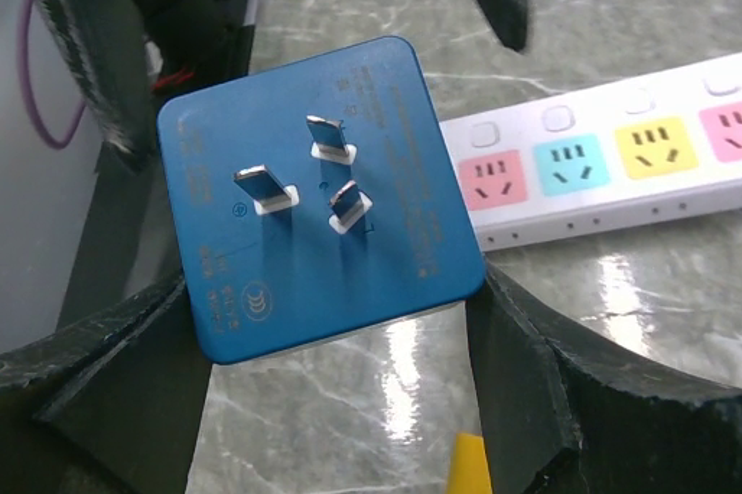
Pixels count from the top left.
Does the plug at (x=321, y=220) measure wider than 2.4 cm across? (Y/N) Y.
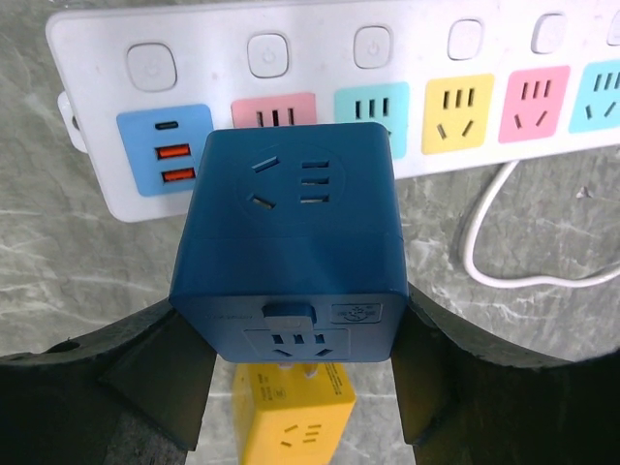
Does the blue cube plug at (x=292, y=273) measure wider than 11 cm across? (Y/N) N.
